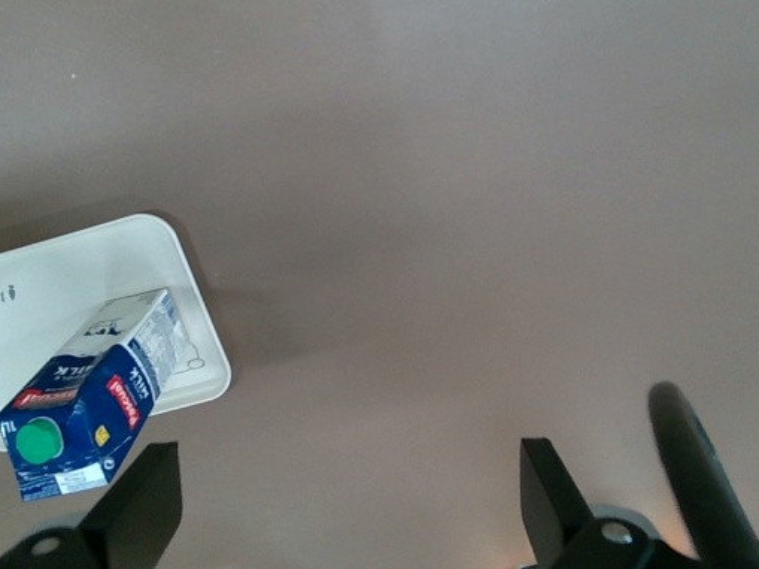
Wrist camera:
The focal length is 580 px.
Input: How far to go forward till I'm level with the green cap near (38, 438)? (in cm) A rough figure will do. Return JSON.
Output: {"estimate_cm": 24}
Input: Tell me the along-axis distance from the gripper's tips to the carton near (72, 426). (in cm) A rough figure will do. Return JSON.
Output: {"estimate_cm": 25}
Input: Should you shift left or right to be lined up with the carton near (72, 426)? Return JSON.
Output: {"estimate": "left"}
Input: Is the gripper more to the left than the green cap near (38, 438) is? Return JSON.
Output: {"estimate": false}
